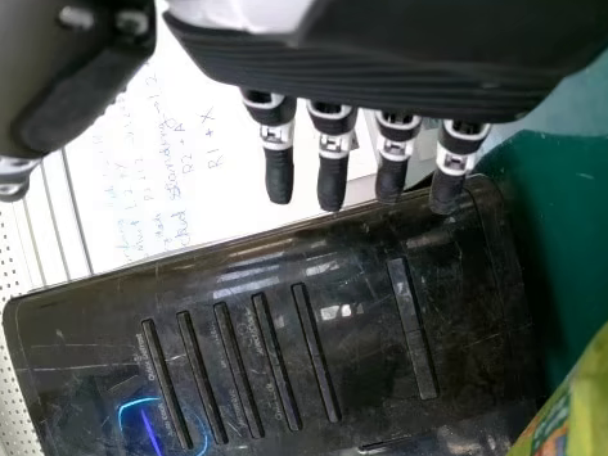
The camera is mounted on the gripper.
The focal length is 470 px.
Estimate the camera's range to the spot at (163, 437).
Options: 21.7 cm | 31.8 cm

21.7 cm

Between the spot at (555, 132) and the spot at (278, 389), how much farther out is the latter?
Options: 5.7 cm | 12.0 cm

5.7 cm

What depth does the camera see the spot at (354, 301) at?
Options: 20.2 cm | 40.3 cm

20.2 cm

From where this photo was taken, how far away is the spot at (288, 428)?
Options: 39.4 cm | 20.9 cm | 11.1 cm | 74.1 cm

20.9 cm

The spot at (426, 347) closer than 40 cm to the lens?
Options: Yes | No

Yes

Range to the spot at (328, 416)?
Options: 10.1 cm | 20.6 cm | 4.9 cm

20.6 cm

